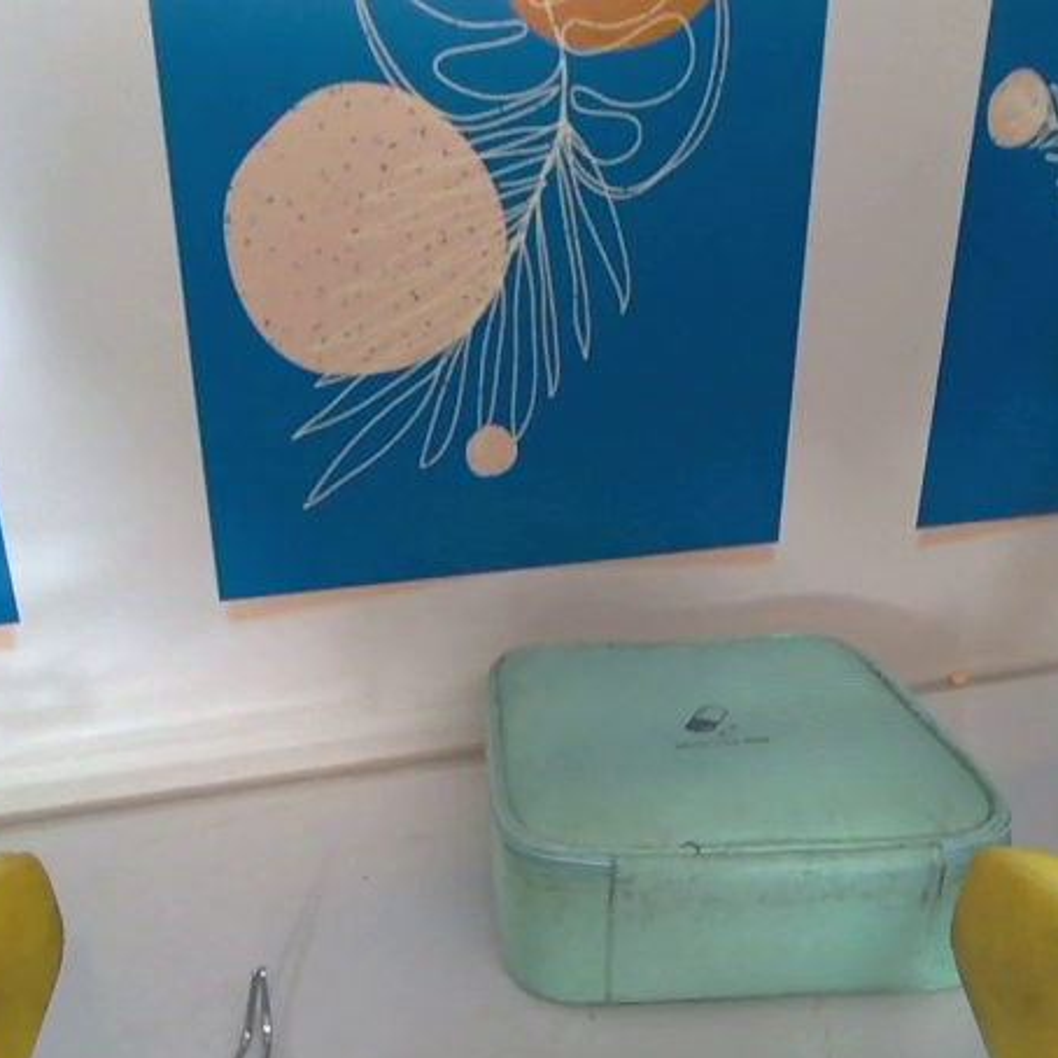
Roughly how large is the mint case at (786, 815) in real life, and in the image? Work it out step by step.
True span ~ 24.8 cm
Edge pixels: (495, 828), (1005, 806)
Span in pixels = sqrt((1005 - 495)**2 + (828 - 806)**2) = 510 px
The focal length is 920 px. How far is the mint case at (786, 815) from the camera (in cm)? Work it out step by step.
Depth = focal length * true span / span in pixels = 920 * 24.8 / 510 = 44.7 cm
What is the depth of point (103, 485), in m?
0.568
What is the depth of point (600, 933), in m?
0.427
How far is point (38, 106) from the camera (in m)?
0.497
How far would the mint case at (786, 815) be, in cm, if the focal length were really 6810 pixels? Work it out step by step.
Depth = focal length * true span / span in pixels = 6810 * 24.8 / 510 = 331.2 cm
